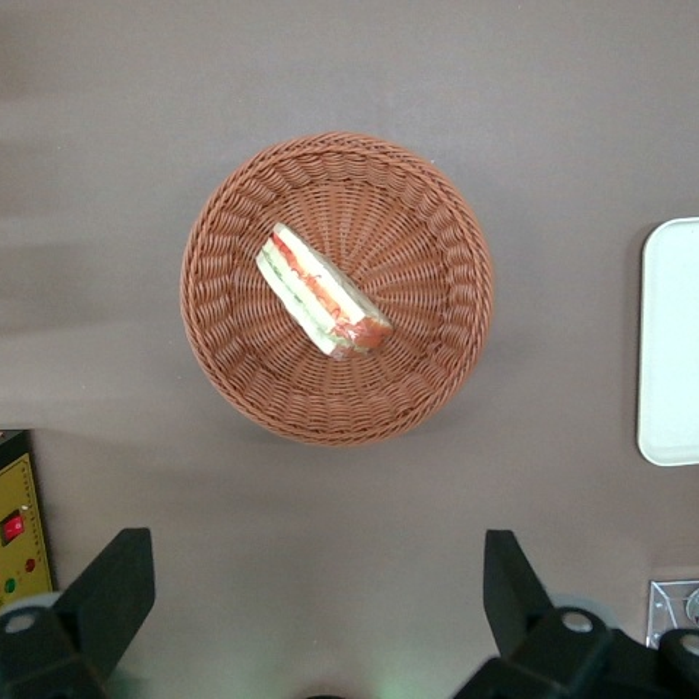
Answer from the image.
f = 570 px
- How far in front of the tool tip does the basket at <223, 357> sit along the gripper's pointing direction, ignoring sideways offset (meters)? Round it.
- Approx. 0.40 m.
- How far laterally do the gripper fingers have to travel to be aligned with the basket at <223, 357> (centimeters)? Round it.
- From here, 13 cm left.
